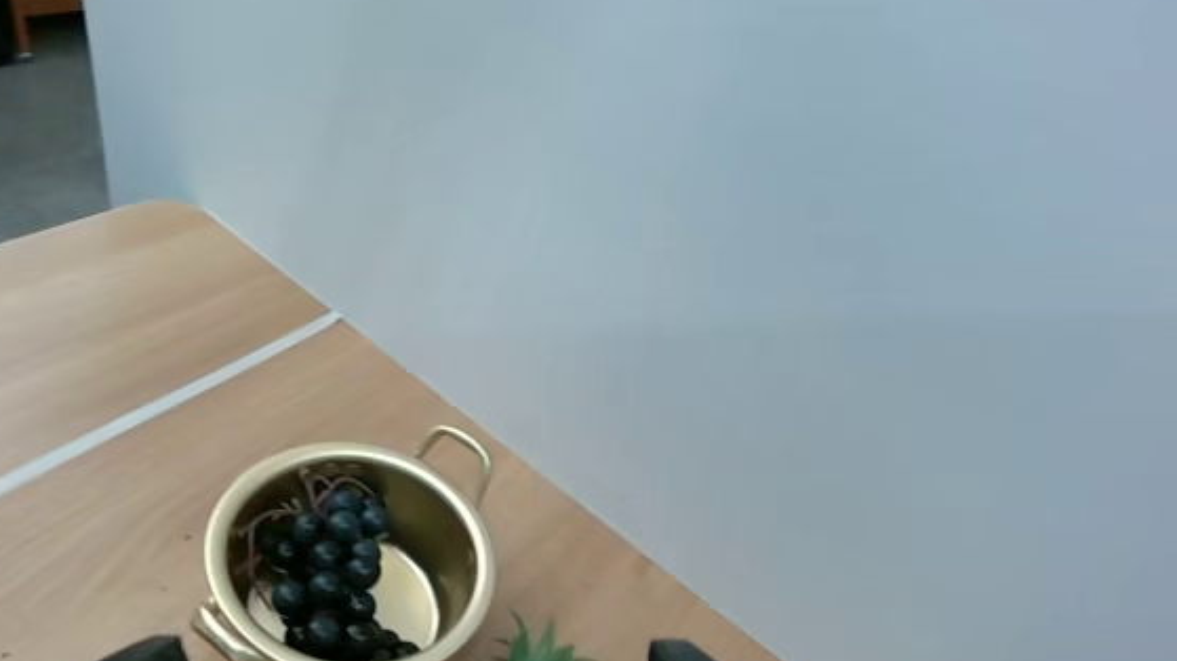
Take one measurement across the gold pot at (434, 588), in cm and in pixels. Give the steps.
Actual size ≈ 16.1 cm
Edges: (208, 567), (494, 560)
Apparent size = √((494 − 208)² + (567 − 560)²) = 286 px
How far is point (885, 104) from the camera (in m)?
0.38
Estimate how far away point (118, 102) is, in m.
0.75
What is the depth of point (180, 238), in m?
0.71
